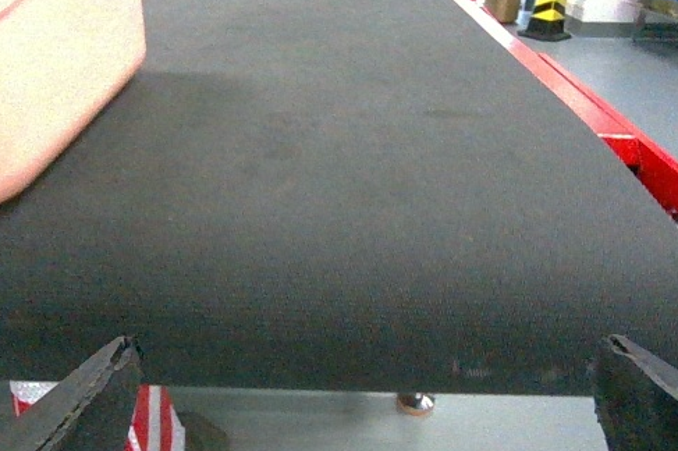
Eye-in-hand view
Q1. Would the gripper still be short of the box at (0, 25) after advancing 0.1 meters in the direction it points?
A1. yes

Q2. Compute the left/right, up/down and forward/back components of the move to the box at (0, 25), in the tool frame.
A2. 6.1 inches to the left, 0.9 inches up and 7.3 inches forward

